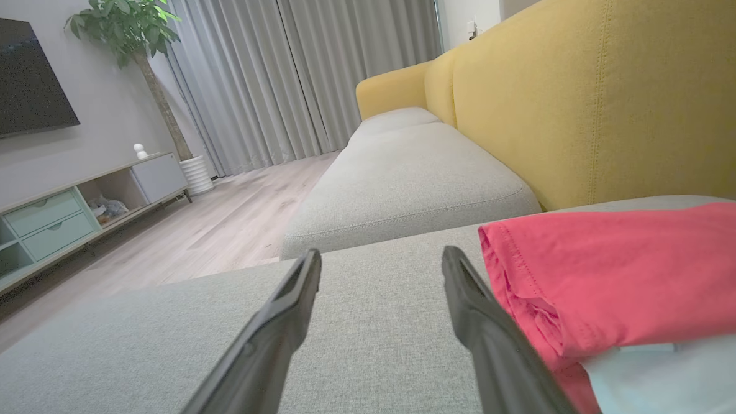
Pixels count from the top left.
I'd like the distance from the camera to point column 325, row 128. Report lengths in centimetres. about 364.4 cm
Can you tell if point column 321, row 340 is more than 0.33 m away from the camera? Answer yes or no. no
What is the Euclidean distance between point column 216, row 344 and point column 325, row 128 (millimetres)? about 3530 mm
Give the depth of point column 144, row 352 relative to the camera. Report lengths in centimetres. about 30.8 cm
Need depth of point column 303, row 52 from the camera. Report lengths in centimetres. about 339.1 cm
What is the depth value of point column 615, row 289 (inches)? about 6.7 in
